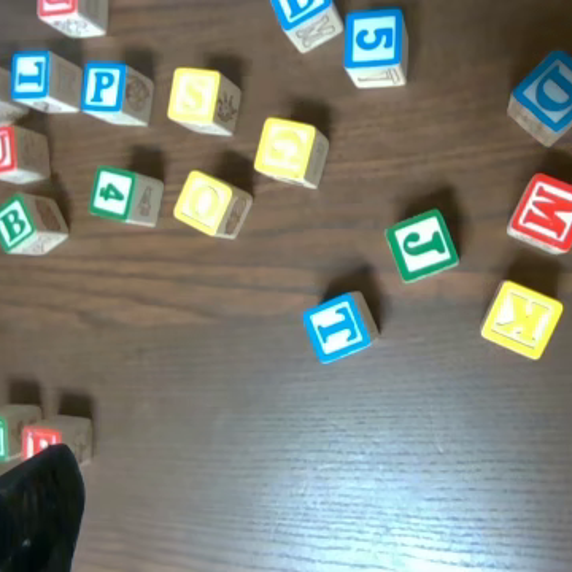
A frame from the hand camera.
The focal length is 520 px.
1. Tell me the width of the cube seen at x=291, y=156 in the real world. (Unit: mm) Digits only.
36
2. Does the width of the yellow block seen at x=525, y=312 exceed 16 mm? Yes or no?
yes
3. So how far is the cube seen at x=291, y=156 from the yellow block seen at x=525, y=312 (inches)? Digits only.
6
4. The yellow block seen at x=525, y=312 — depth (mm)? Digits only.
251
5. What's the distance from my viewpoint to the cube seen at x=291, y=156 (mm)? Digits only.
282
